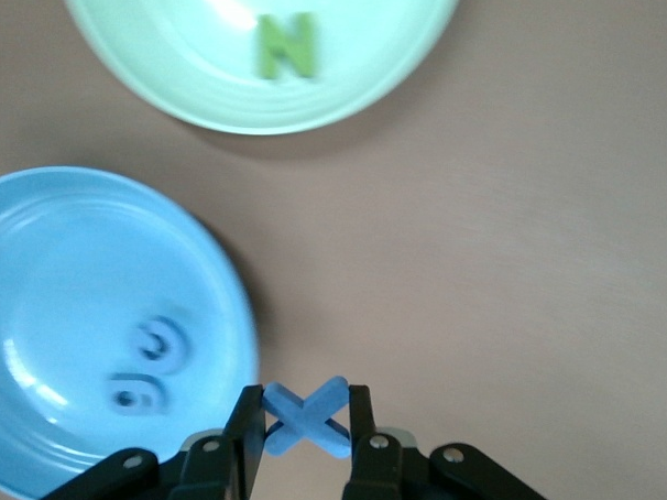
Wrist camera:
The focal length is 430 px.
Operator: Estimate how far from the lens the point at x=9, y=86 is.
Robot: 24.4 centimeters
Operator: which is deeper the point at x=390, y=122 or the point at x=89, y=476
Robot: the point at x=390, y=122
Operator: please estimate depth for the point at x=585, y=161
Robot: 24.2 centimeters
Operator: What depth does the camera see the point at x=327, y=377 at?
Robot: 26.1 centimeters
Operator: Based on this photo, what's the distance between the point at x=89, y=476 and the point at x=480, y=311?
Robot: 21.2 centimeters
